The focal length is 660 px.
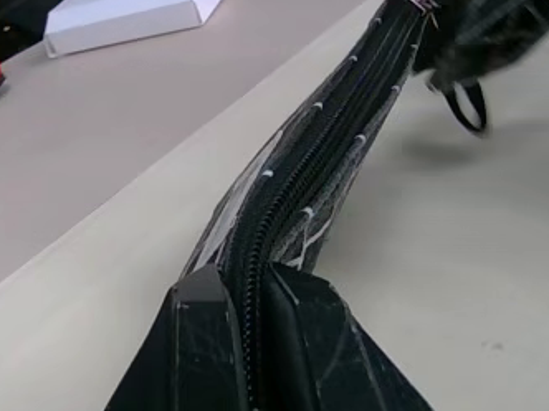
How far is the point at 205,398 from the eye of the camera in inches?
2.51

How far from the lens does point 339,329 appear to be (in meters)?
0.074

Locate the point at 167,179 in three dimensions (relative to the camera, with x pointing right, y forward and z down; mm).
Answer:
(-58, 351, -14)

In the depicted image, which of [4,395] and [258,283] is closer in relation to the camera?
[258,283]

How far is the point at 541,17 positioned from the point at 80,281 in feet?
0.675

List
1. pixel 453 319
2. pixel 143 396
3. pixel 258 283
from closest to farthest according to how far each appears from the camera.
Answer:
pixel 143 396 → pixel 258 283 → pixel 453 319

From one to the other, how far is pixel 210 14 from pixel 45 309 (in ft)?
1.371

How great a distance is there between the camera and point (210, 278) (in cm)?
8.7

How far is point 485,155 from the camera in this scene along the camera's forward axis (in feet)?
0.959

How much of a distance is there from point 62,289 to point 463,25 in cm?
19.3

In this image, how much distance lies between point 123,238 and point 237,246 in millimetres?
221

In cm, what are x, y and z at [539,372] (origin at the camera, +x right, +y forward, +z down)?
(7.4, 19.1, 4.8)

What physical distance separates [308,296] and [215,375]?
18 millimetres

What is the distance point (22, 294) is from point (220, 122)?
0.539 ft

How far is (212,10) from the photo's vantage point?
627 millimetres

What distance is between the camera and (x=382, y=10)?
18.3cm

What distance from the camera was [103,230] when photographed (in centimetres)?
32.1

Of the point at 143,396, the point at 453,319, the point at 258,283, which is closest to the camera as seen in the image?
the point at 143,396

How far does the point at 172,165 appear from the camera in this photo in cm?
36.3

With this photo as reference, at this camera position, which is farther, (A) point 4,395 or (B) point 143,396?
(A) point 4,395

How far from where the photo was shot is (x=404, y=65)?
0.549ft

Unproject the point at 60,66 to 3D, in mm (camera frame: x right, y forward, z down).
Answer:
(-203, 610, -132)
